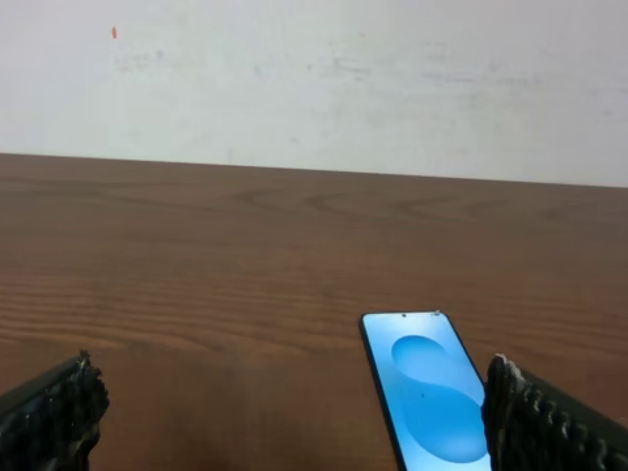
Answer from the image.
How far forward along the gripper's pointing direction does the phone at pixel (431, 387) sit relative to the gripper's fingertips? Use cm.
14.7 centimeters in the pointing direction.

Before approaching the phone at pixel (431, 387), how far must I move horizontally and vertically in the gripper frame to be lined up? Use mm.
To center the phone at pixel (431, 387) on the tool axis, the gripper moves 92 millimeters to the right and 152 millimeters down.

